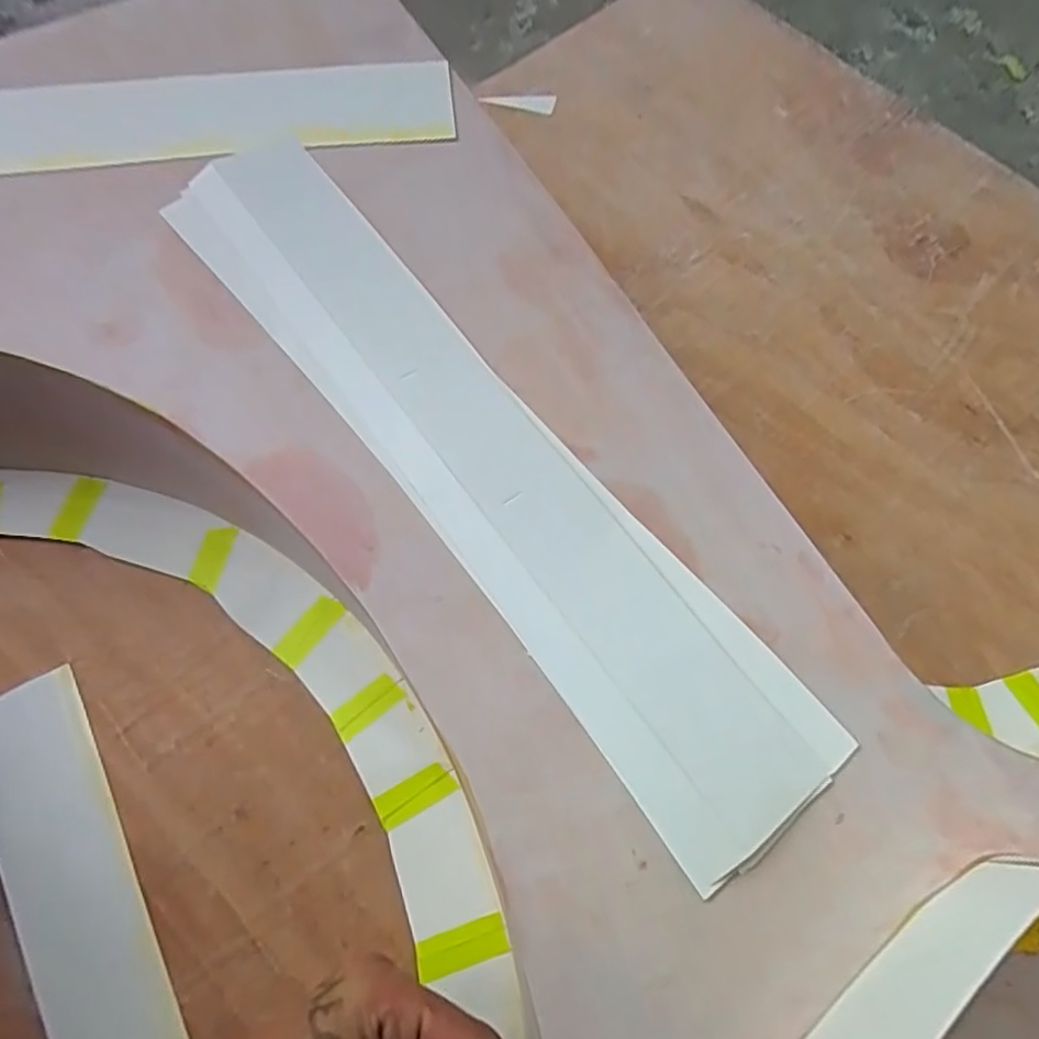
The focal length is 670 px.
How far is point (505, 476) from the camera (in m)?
0.265
